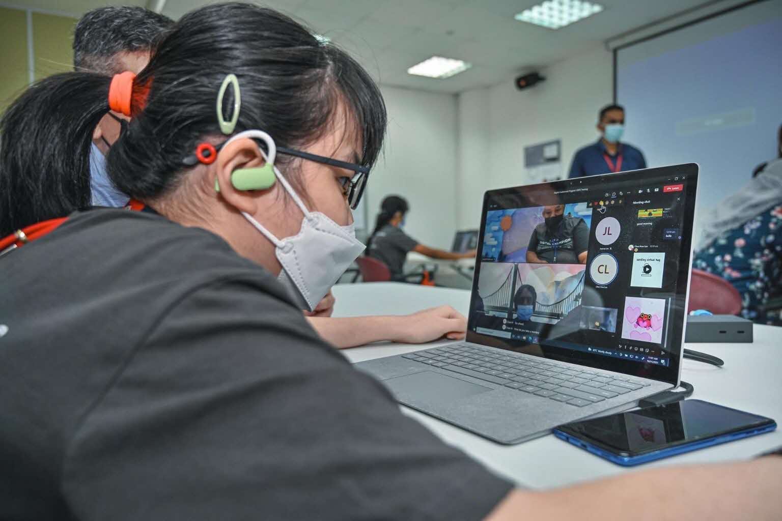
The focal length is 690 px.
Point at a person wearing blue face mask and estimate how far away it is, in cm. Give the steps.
Location: (111, 58)
Edge pixels: (99, 204), (120, 6)
Size in the image = √((120 − 99)² + (204 − 6)²) = 199 px
Actual size ≈ 32.9 cm
Depth = focal length × actual size ÷ size in the image = 690 × 32.9 ÷ 199 = 114.1 cm
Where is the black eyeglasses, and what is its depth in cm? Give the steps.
Location: (350, 186)
Edge pixels: (182, 159), (365, 179)
Size in the image = √((365 − 182)² + (179 − 159)²) = 184 px
Actual size ≈ 15.6 cm
Depth = focal length × actual size ÷ size in the image = 690 × 15.6 ÷ 184 = 58.5 cm
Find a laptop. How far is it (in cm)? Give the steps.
Location: (562, 306)
Edge pixels: (440, 418), (696, 184)
Size in the image = √((696 − 440)² + (418 − 184)²) = 347 px
Actual size ≈ 30.3 cm
Depth = focal length × actual size ÷ size in the image = 690 × 30.3 ÷ 347 = 60.3 cm
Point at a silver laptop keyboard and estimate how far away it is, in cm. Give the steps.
Location: (529, 374)
Edge pixels: (402, 355), (646, 386)
Size in the image = √((646 − 402)² + (386 − 355)²) = 246 px
Actual size ≈ 21.2 cm
Depth = focal length × actual size ÷ size in the image = 690 × 21.2 ÷ 246 = 59.5 cm
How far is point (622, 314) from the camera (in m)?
0.59
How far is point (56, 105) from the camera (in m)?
0.59
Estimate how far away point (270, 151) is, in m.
0.51
